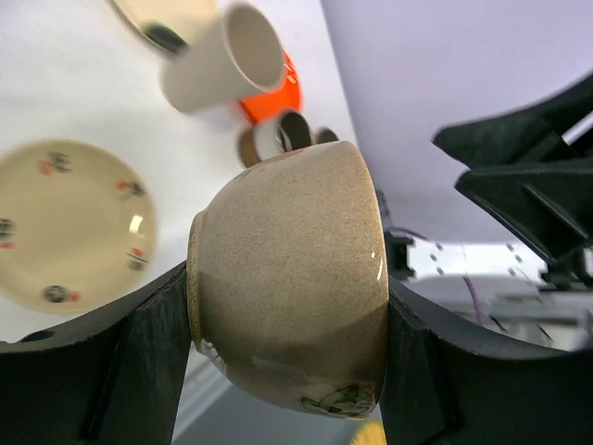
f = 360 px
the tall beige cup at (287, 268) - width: 65 mm
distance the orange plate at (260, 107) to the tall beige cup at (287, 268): 476 mm
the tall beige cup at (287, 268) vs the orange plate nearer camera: the tall beige cup
